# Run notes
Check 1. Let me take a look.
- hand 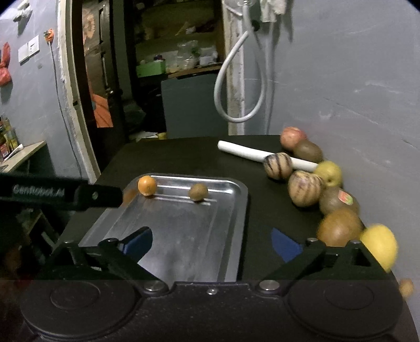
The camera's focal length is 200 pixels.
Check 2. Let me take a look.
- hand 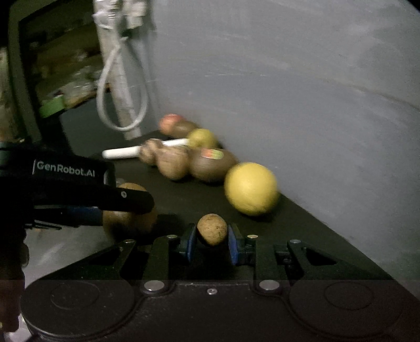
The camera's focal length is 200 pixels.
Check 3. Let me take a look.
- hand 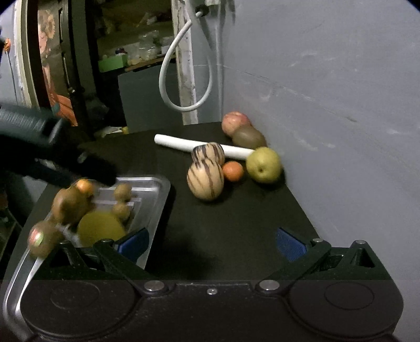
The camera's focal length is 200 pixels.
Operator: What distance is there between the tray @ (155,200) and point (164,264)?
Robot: Roughly 106 millimetres.
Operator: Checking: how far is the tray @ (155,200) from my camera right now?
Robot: Roughly 280 millimetres.
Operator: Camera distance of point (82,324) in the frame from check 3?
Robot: Roughly 32 millimetres.
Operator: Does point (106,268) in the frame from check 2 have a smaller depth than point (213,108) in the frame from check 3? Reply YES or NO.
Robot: YES.
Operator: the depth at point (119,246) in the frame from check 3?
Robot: Roughly 93 millimetres.
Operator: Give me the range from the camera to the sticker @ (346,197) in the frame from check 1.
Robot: Roughly 224 millimetres.
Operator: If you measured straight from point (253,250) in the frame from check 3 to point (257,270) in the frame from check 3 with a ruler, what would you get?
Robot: Roughly 26 millimetres.
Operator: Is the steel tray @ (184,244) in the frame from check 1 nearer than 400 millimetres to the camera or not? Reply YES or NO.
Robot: YES.
